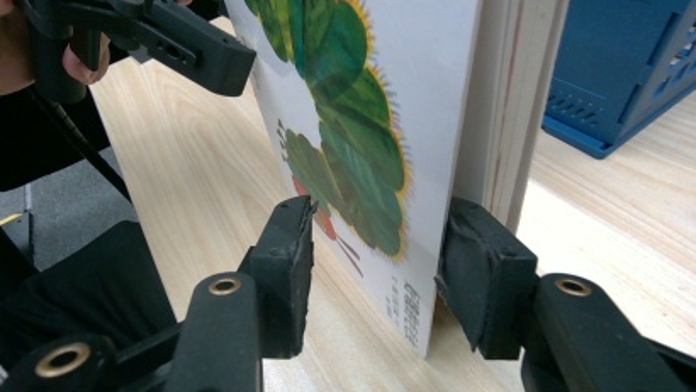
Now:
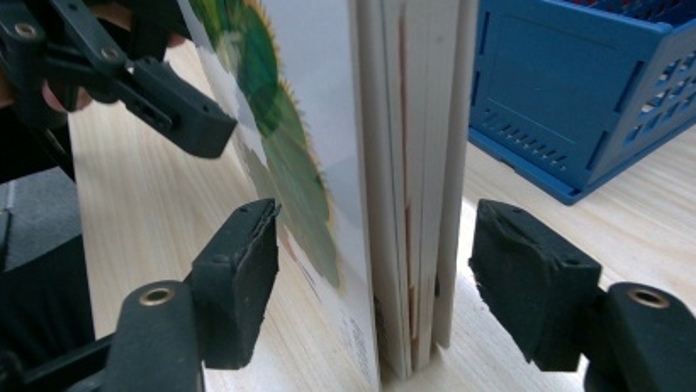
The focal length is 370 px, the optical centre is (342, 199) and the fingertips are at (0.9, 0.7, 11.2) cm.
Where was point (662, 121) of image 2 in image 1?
[689, 71]
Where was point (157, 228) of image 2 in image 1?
[207, 209]
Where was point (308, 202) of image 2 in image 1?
[375, 176]
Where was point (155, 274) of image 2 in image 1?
[216, 251]
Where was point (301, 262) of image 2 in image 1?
[344, 239]
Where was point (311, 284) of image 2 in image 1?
[353, 259]
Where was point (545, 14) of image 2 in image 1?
out of view
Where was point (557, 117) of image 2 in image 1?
[588, 76]
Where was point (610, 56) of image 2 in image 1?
[644, 11]
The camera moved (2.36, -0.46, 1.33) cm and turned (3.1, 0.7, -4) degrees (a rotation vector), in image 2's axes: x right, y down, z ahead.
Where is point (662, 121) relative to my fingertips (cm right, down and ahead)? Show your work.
Match in image 1: (689, 71)
Lens distortion: small, but the shift is too small to rely on once the turn is undone
Depth ≈ 20.9 cm
Right of the camera ≈ 18.3 cm
Down from the camera ≈ -4.5 cm
From the fingertips = (right, down, depth) − fingertips = (18.3, -4.5, 20.9) − (0.9, 0.7, 11.2) = (17.4, -5.2, 9.7) cm
If I closed now, would that point be between the fingertips? no
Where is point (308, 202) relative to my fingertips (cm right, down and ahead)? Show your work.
Match in image 1: (375, 176)
Lens distortion: small
Without the rotation = (375, 176) rotated by (-3.1, -0.7, 4) degrees = (371, 198)
Parallax in x = 371 − 308 = 63 px
Pixels from centre = 371 − 342 = 29 px
Depth = (focal length × move right − pixels from centre × move ahead) / parallax = (370 × 2.36 − 29 × 1.33) / 63 = (873.2 − 38.57) / 63 = 834.63 / 63 = 13.2 cm
Right of the camera = (x − centre x) × depth / focal length = (308 − 342) × 13.2 / 370 = -1.2 cm
Down from the camera = (y − centre y) × depth / focal length = (202 − 199) × 13.2 / 370 = 0.1 cm
From the fingertips = (right, down, depth) − fingertips = (-1.2, 0.1, 13.2) − (0.9, 0.7, 11.2) = (-2.1, -0.6, 2.0) cm
If I closed now, would that point be between the fingertips? no
